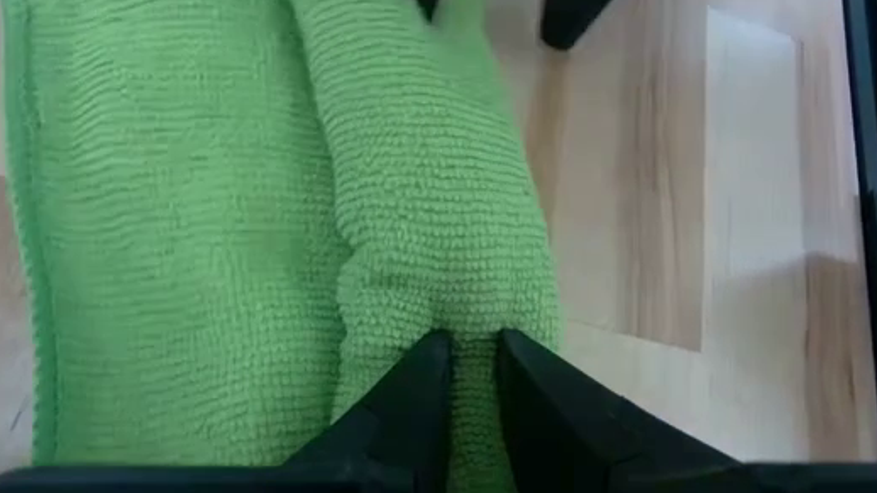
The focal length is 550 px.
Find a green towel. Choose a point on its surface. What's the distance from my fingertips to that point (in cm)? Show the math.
Where the fingertips would meet: pixel (467, 358), depth ~ 11.0 cm
Green towel: pixel (278, 212), depth ~ 11.0 cm
Ahead = object depth - fingertip depth = 11.0 - 11.0 = 0.0 cm
Right of the fingertips ~ -3.8 cm
Down from the fingertips ~ -2.9 cm
Total distance = sqrt(ahead**2 + right**2 + down**2) = sqrt(0.0**2 + (-3.8)**2 + (-2.9)**2) = 4.8 cm
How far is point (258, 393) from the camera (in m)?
0.098
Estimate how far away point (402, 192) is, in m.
0.106
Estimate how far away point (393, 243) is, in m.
0.104
